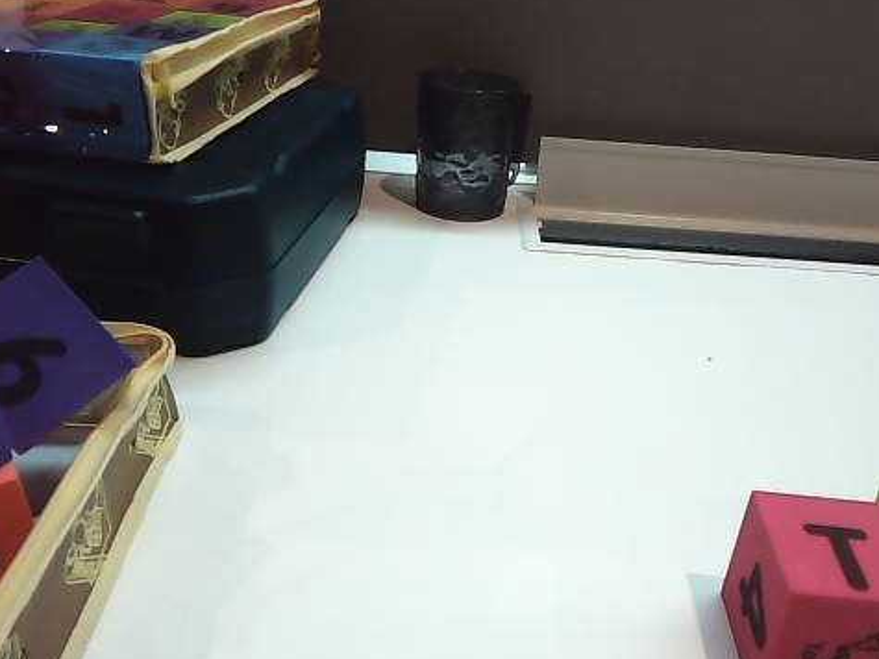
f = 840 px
**Question:** will need to grip the black mug, how wide is it
**Answer:** About 8.1 centimeters across.

